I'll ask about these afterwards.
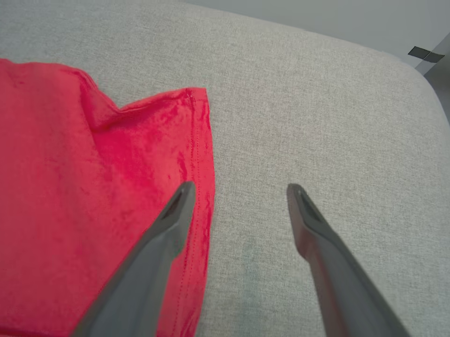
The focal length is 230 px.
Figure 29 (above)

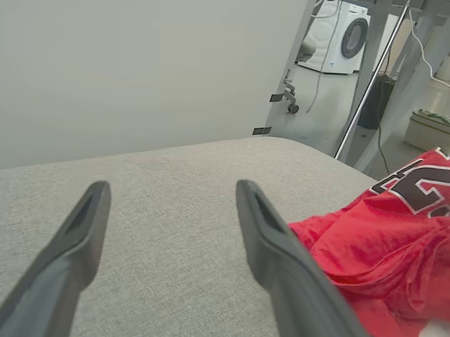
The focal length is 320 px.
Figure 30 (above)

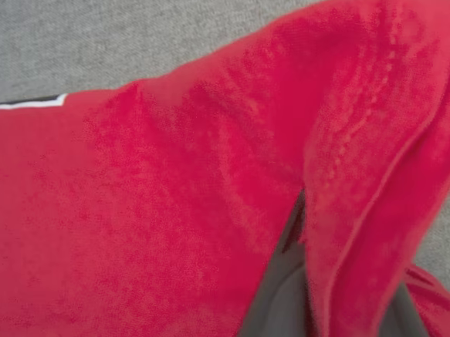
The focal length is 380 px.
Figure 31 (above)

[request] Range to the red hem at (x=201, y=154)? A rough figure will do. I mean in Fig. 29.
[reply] about 19 centimeters
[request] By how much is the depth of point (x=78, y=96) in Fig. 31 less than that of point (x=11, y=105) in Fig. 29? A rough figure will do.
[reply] 4 centimeters
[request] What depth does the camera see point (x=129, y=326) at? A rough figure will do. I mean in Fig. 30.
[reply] about 21 centimeters
